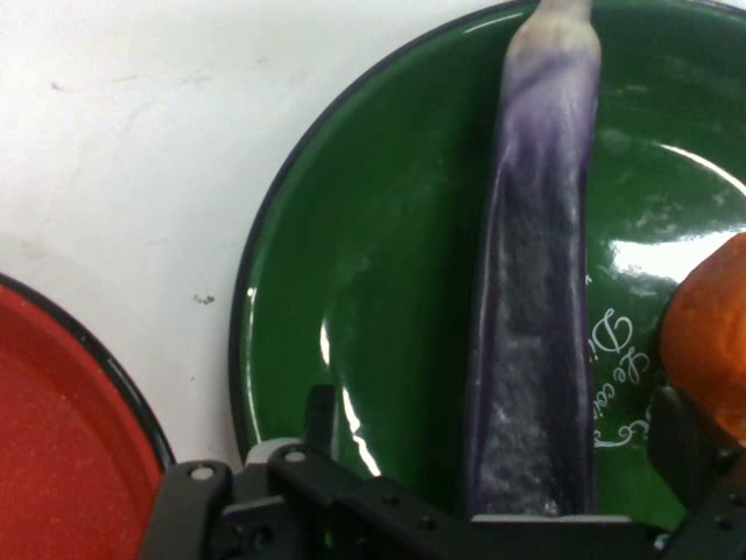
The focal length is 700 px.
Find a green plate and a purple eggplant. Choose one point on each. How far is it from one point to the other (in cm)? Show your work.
Green plate: at (385, 268), depth ≈ 23.9 cm
Purple eggplant: at (536, 291), depth ≈ 20.0 cm
Difference across the image ≈ 4.3 cm
Depth difference = 23.9 - 20.0 = 3.9 cm
Distance = √(difference across the image² + depth difference²) = √(4.3² + 3.9²) = 5.8 cm
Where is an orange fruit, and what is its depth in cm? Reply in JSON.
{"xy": [712, 333], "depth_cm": 19.0}
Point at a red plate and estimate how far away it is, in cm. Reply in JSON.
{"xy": [57, 445], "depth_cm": 23.6}
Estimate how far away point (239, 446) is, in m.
0.206
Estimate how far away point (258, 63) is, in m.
0.267
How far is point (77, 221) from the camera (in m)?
0.261
